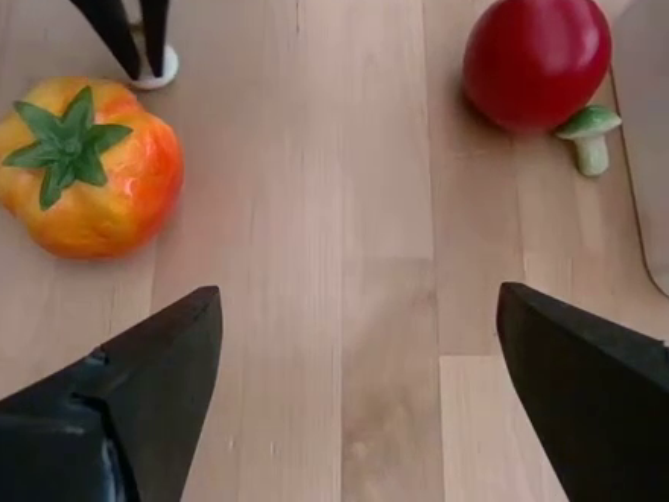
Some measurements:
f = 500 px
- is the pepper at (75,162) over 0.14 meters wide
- no
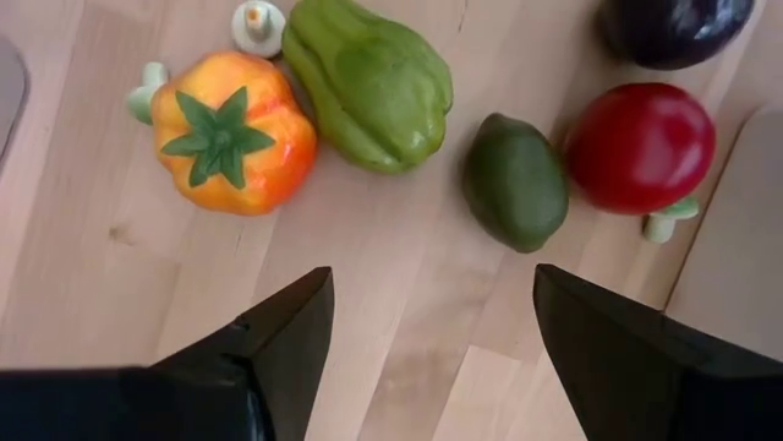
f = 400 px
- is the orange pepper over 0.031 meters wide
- yes
